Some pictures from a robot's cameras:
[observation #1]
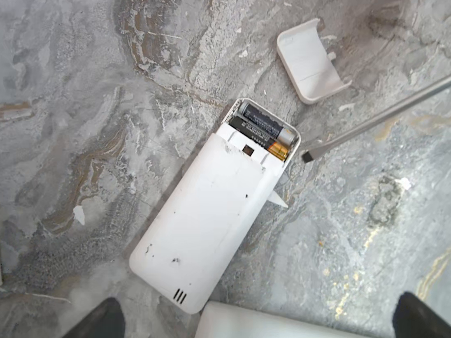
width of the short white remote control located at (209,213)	5 cm.
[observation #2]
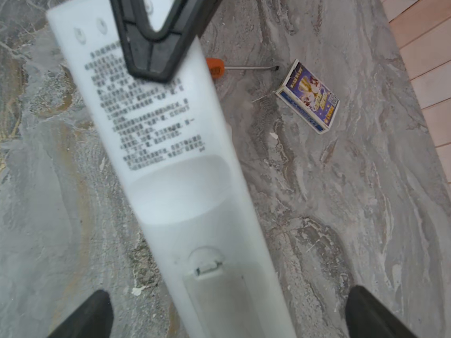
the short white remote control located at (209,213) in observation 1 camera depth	17 cm.
